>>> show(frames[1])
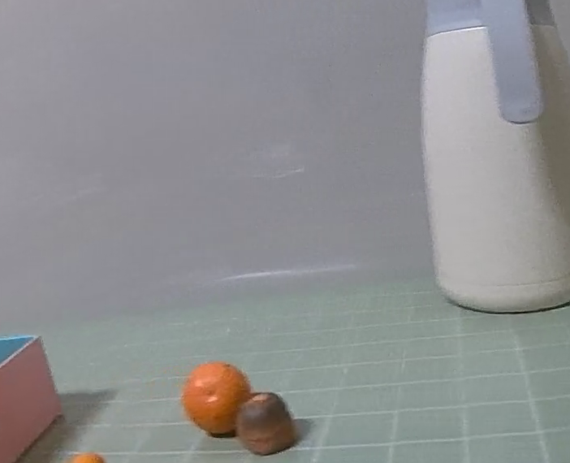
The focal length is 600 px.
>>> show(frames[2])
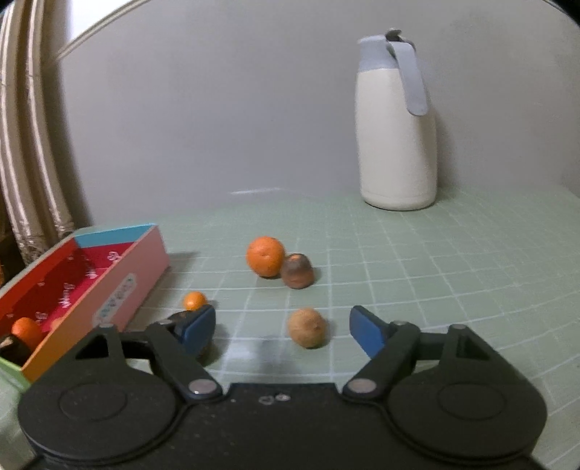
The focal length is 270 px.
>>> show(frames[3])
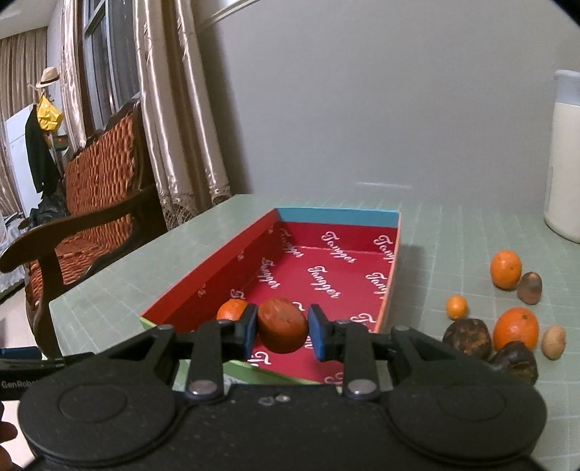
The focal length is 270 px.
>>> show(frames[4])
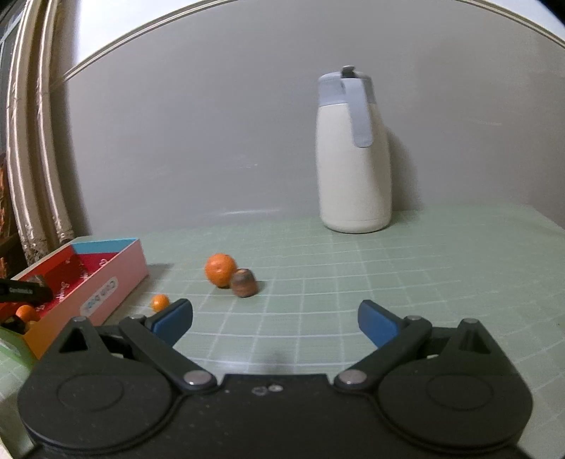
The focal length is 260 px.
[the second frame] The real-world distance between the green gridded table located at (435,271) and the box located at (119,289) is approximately 30.5 centimetres.
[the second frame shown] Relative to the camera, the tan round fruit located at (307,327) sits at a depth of 17.4 centimetres.
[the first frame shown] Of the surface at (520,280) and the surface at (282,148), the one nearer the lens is the surface at (520,280).
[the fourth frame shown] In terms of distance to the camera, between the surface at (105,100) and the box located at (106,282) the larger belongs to the surface at (105,100).
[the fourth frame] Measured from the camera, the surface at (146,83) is 51.3 centimetres away.
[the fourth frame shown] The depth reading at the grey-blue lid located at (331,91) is 36.1 centimetres.
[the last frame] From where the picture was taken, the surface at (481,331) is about 6.8 centimetres away.
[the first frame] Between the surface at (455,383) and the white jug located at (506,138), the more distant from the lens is the white jug located at (506,138).
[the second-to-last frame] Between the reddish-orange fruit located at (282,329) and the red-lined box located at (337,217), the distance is 23.6 centimetres.
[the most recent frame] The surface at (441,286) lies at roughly 25.0 centimetres from the camera.
